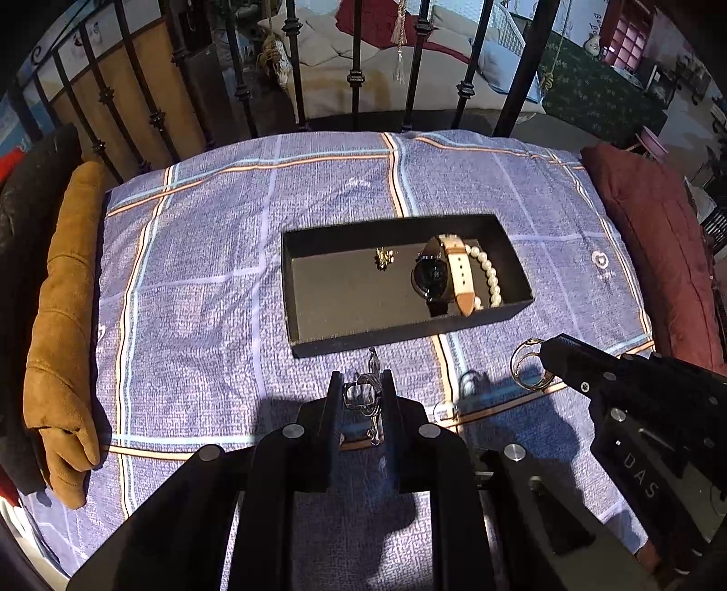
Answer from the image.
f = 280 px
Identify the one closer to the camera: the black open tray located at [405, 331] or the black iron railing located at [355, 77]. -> The black open tray.
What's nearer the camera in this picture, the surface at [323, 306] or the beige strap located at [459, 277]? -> The beige strap located at [459, 277].
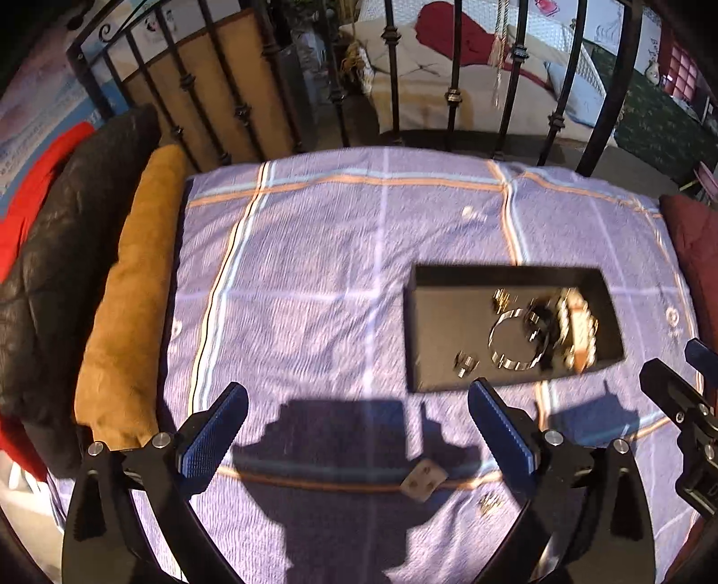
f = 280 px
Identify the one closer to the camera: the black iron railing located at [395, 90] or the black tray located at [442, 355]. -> The black tray.
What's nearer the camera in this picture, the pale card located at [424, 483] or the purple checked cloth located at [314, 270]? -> The pale card.
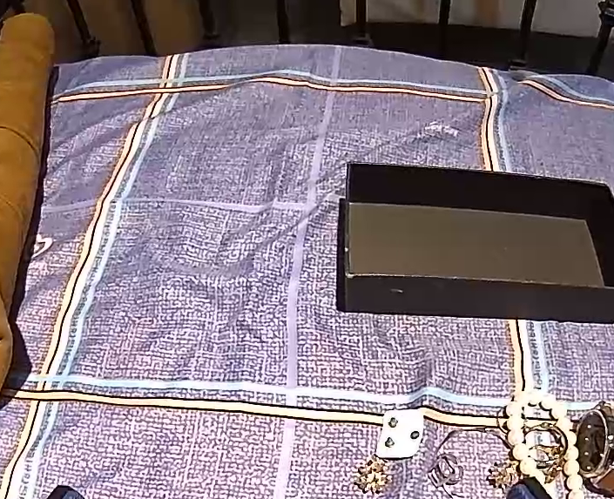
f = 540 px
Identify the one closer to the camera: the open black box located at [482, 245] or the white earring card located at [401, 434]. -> The white earring card.
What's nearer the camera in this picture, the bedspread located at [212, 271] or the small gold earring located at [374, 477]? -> The small gold earring.
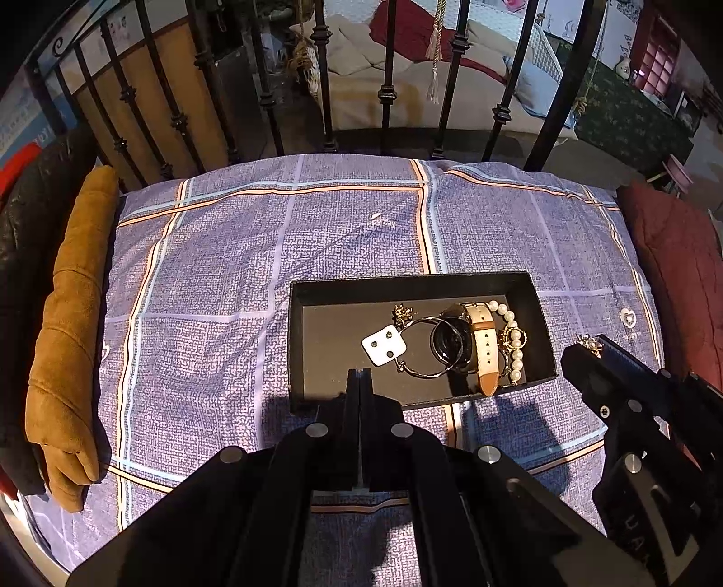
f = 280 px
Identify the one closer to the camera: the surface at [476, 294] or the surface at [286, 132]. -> The surface at [476, 294].
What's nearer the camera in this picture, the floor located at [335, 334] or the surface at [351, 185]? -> The floor located at [335, 334].
